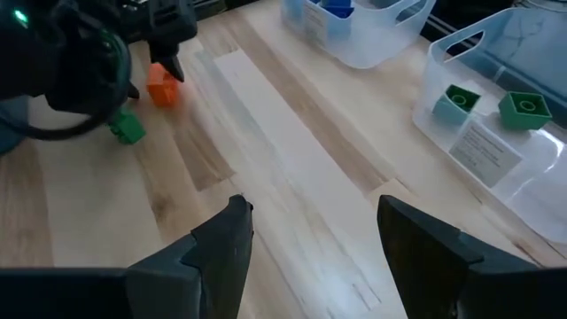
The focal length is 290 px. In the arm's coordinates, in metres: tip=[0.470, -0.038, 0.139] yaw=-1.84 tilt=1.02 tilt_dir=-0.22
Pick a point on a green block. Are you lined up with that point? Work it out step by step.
Green block: pixel (524, 111)
Spot straight below the gripper: (315, 295)
Error right in the image ~ 0.218 m
Error up in the image ~ 0.162 m
Image right, in the arm's axes = (cos(yaw), sin(yaw)) = (cos(-1.84), sin(-1.84)) = (-0.266, -0.964)
Image up, in the arm's axes = (-sin(yaw), cos(yaw)) = (0.964, -0.266)
Move = error right * image right + error up * image up = 0.218 * (-0.266, -0.964) + 0.162 * (0.964, -0.266) = (0.098, -0.253) m
Target = tip + move = (0.470, -0.038) + (0.098, -0.253) = (0.568, -0.291) m
Length of the move = sqrt(0.098**2 + (-0.253)**2) = 0.271 m
Lined up (within 0.02 m)? 0.271 >= 0.02, so no
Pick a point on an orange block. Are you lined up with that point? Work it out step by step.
Orange block: pixel (162, 82)
Spot straight below the gripper: (315, 295)
Error right in the image ~ -0.161 m
Error up in the image ~ 0.217 m
Image right, in the arm's axes = (cos(yaw), sin(yaw)) = (cos(-1.84), sin(-1.84)) = (-0.266, -0.964)
Image up, in the arm's axes = (-sin(yaw), cos(yaw)) = (0.964, -0.266)
Move = error right * image right + error up * image up = -0.161 * (-0.266, -0.964) + 0.217 * (0.964, -0.266) = (0.252, 0.097) m
Target = tip + move = (0.470, -0.038) + (0.252, 0.097) = (0.722, 0.059) m
Length of the move = sqrt(0.252**2 + 0.097**2) = 0.270 m
Lined up (within 0.02 m)? 0.270 >= 0.02, so no
